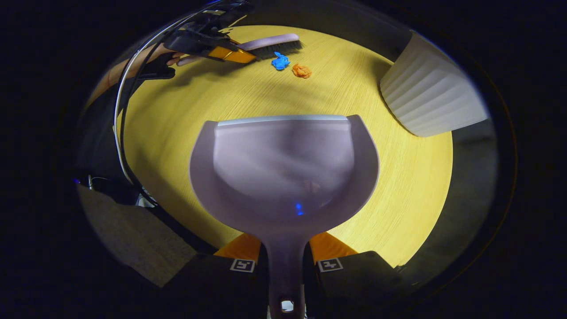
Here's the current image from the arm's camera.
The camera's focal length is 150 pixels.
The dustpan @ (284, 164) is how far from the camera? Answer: 168 millimetres, roughly.
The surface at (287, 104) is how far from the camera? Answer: 220 millimetres, roughly.
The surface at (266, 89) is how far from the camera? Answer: 224 millimetres, roughly.
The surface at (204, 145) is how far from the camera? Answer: 151 millimetres, roughly.
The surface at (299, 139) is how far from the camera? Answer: 170 millimetres, roughly.
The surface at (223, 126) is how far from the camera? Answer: 173 millimetres, roughly.
